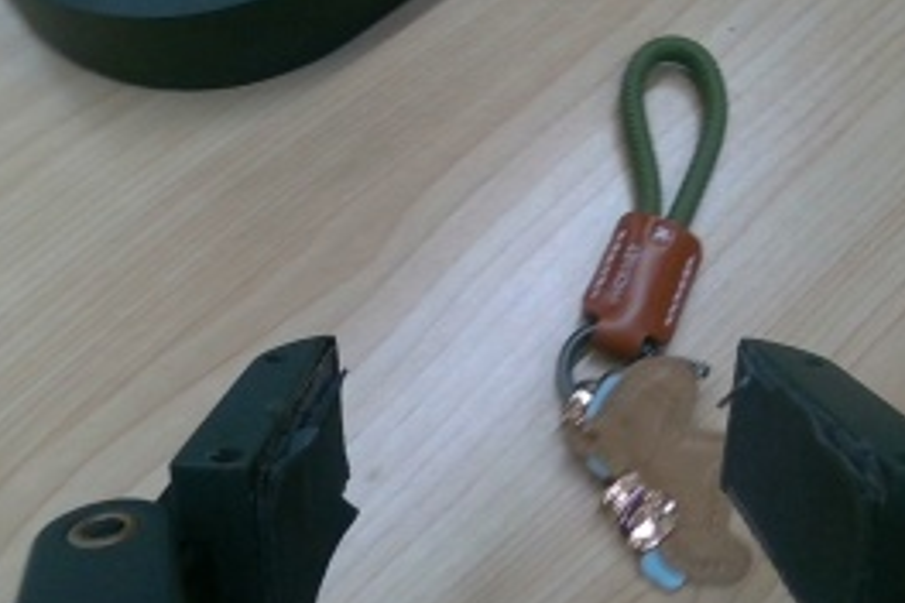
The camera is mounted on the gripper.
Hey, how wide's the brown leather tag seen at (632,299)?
24 mm
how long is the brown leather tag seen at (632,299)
41 mm
